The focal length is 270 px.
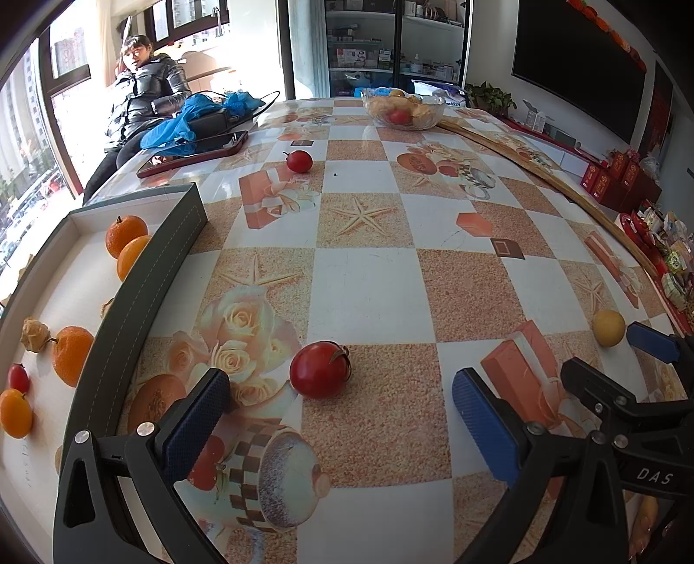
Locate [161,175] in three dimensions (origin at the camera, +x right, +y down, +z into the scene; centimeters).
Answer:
(-22.9, -15.4, 25.9)

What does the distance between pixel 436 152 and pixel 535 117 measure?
86.88 inches

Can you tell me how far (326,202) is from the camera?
0.195 metres

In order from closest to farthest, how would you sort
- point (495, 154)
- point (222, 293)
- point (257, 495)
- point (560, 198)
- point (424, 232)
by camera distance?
point (257, 495), point (222, 293), point (424, 232), point (560, 198), point (495, 154)

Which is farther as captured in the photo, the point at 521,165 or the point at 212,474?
the point at 521,165

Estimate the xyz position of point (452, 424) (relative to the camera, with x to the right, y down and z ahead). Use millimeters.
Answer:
(49, 56, 99)

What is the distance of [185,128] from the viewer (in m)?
0.296

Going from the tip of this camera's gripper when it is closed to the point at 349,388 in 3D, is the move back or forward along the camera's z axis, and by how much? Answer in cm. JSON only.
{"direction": "back", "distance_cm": 1.9}

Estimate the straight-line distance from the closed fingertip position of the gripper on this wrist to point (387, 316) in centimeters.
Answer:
3.5

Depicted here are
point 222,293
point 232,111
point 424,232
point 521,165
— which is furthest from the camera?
point 232,111

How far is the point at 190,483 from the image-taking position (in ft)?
0.264

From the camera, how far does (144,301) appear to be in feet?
0.400

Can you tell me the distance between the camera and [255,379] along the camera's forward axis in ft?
0.371

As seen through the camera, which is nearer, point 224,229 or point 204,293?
point 204,293

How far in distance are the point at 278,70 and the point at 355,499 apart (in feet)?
5.286

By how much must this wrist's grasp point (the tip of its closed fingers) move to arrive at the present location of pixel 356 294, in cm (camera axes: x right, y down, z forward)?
(0.9, -3.6, 1.2)

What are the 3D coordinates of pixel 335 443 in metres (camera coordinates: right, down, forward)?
(-0.002, 0.060, 0.097)

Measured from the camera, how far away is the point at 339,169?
22.9 centimetres

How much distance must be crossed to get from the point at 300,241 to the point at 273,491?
142mm

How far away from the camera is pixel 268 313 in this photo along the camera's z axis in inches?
5.32

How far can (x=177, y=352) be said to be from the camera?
12.0cm

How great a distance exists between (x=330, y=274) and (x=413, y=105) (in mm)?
284

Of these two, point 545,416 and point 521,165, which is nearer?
point 545,416

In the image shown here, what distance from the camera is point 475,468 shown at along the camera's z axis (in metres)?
0.086

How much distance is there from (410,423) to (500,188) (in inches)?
9.59

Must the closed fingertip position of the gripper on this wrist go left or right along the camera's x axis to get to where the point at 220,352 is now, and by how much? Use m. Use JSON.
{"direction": "left", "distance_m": 0.059}

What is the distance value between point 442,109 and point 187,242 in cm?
35.6
